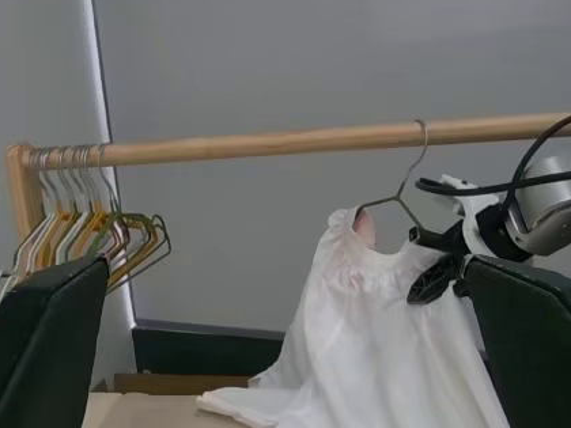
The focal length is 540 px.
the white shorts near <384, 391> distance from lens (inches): 22
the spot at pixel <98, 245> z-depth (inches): 27
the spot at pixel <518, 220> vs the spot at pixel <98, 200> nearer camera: spot at pixel <518, 220>
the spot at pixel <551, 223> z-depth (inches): 16
